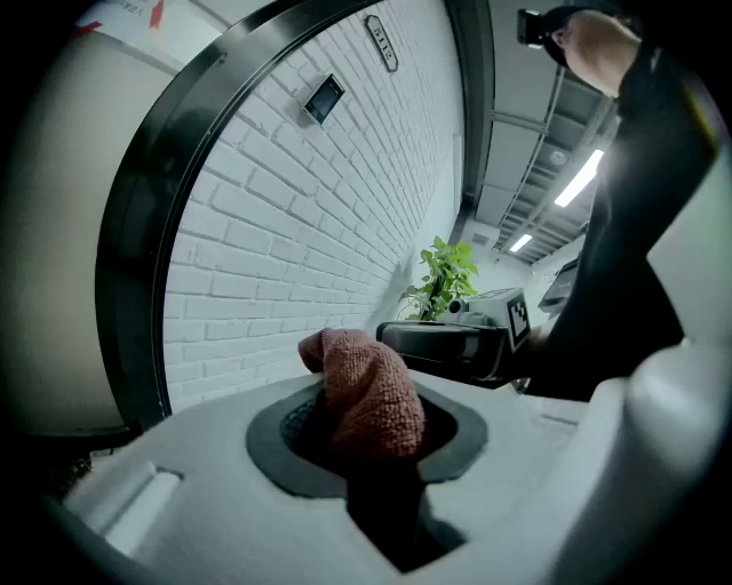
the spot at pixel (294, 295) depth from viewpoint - 548 mm
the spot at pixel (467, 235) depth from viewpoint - 3615 mm
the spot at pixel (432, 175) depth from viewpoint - 1222 mm
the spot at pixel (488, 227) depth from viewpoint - 3351 mm
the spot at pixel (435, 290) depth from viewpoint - 1461 mm
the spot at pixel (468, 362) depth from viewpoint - 141 mm
